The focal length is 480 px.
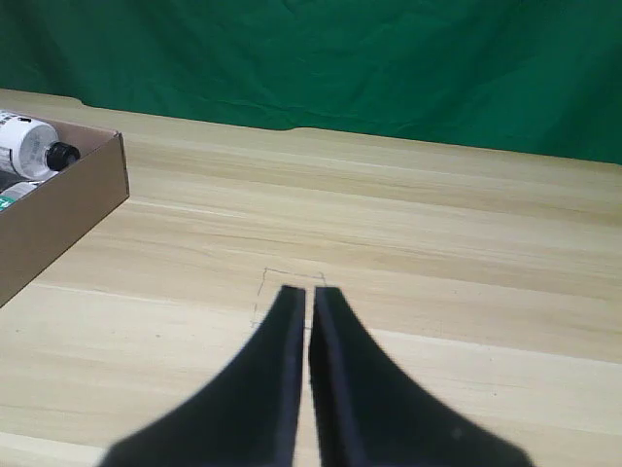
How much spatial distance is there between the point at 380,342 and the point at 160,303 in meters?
0.193

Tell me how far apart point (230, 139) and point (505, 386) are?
490mm

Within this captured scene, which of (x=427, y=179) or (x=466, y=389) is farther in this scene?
(x=427, y=179)

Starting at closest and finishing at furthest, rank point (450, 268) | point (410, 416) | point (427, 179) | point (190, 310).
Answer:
1. point (410, 416)
2. point (190, 310)
3. point (450, 268)
4. point (427, 179)

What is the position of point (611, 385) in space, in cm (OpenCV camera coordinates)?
(24.2, 13.6, 38.5)

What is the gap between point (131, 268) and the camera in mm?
453

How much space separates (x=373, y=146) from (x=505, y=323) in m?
0.364

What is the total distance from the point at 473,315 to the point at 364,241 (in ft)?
0.448

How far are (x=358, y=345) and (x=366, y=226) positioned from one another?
1.511 ft

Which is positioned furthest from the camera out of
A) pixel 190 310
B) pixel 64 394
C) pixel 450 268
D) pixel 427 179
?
pixel 427 179

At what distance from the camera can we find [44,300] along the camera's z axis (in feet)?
1.349

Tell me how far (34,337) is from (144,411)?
117mm

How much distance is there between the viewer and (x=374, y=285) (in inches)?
18.17

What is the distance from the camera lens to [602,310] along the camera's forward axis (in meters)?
0.460

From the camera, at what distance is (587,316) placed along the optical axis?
0.451 m

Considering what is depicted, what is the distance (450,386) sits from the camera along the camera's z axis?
371 millimetres

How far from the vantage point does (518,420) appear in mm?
351

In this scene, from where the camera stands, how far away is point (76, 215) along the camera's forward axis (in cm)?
46.7

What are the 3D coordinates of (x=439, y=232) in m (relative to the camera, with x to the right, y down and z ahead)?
(0.149, 0.019, 0.548)

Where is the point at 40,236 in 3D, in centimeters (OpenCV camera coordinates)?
(-23.6, 1.9, 42.5)

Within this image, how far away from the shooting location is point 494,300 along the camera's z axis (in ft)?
1.504

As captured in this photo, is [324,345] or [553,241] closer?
[324,345]

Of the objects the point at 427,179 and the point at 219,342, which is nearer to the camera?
the point at 219,342
